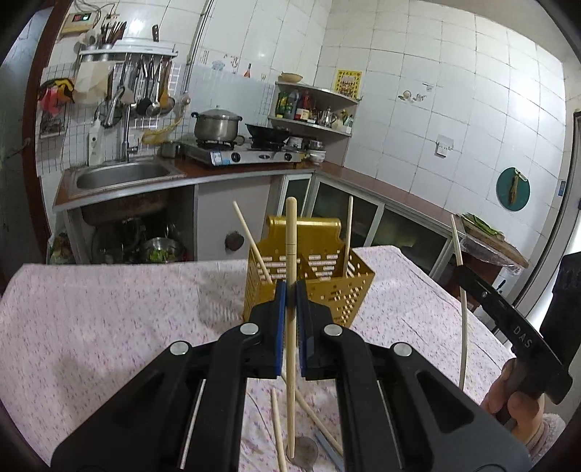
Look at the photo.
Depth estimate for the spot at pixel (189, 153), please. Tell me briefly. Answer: 3.5 feet.
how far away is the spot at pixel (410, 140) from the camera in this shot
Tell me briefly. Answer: The spot at pixel (410, 140) sits about 5.1 feet away.
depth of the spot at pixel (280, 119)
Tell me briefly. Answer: The spot at pixel (280, 119) sits about 5.6 feet away.
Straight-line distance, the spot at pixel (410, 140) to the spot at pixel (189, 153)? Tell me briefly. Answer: My estimate is 5.4 feet.
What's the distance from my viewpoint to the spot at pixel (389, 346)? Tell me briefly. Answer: Estimated at 1.0 feet.
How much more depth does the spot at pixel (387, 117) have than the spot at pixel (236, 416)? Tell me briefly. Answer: About 5.1 feet further away.
